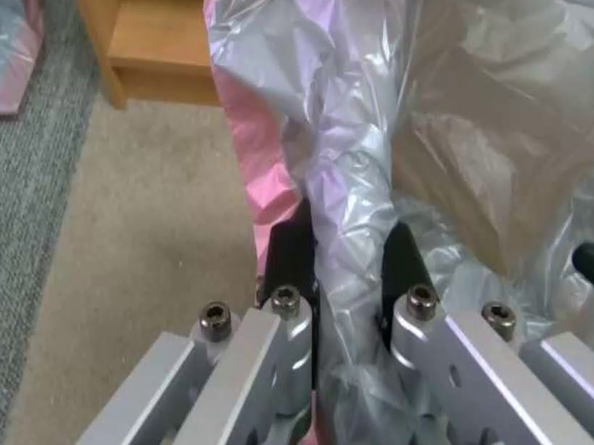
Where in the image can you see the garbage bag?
[359, 167]

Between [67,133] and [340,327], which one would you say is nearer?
[340,327]

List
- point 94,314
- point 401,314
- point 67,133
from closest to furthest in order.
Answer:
point 401,314 < point 94,314 < point 67,133

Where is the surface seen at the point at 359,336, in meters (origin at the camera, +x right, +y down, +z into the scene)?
(0.019, 0.026, 0.106)

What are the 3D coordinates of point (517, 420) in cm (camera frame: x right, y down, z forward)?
(4.0, 2.7, 6.3)

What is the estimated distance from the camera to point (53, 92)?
478mm

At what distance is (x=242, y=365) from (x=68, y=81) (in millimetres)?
539

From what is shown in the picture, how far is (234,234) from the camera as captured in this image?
44.1 centimetres

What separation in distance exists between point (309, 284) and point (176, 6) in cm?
44.8

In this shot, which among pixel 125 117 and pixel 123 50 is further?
pixel 125 117

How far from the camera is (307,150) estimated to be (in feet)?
0.43

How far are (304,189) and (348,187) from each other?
25mm

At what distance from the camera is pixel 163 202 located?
44.3 centimetres

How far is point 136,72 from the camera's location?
1.461ft

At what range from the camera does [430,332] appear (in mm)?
90

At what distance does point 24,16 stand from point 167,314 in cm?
35.0

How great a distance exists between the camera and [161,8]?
45.2cm

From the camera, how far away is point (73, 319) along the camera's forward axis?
384 mm
